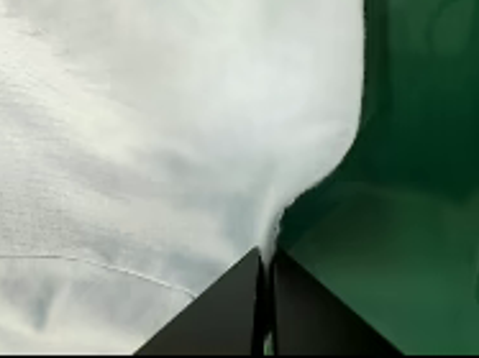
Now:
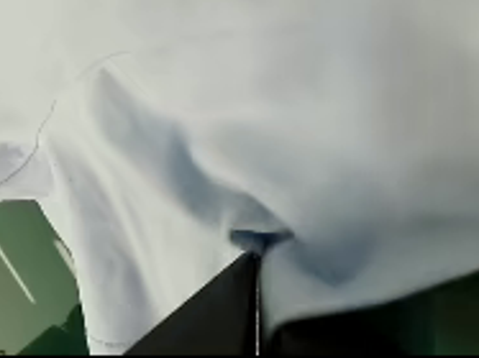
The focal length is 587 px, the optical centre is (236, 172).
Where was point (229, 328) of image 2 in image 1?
on the gripper
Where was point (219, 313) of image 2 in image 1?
on the gripper
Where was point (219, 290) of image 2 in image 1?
on the gripper
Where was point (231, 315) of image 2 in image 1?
on the gripper
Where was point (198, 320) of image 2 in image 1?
on the gripper
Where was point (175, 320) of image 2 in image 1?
on the gripper
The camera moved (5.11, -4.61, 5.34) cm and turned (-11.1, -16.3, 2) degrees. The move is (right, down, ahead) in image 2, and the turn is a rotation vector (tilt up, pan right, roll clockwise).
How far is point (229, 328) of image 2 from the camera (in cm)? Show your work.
Same point in image 1: it moves with the camera, so can't triangulate
Depth by eye: about 11.4 cm
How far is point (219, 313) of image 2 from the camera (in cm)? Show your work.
Same point in image 1: it moves with the camera, so can't triangulate
Depth by eye: about 12.0 cm
